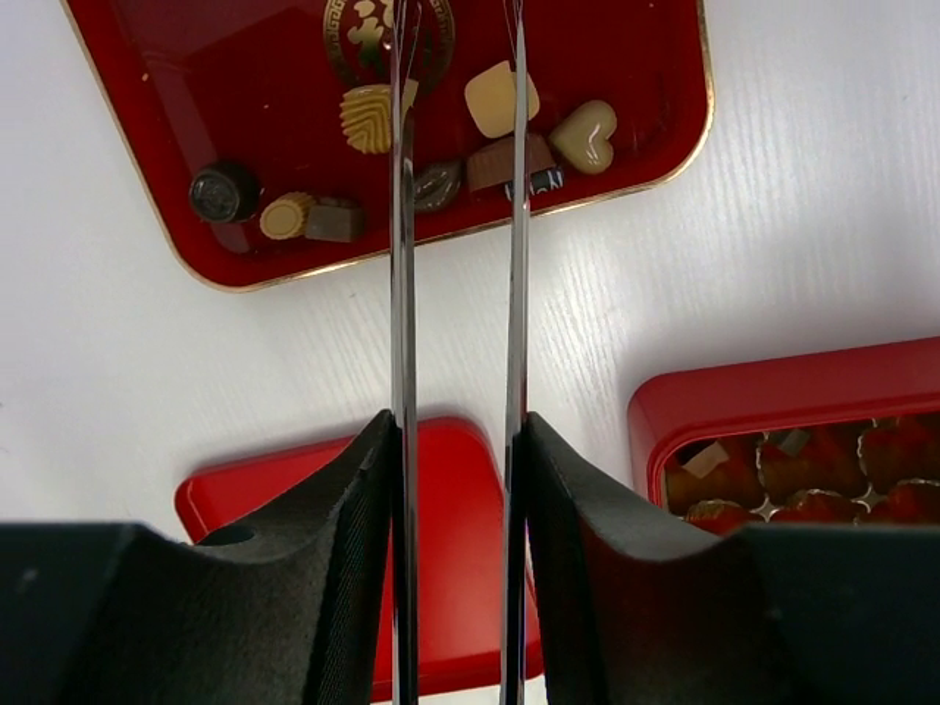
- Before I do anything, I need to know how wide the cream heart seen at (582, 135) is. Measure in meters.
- 0.026 m
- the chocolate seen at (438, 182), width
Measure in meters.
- 0.020 m
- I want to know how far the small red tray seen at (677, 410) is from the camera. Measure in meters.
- 0.250 m
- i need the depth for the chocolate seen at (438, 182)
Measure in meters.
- 0.247 m
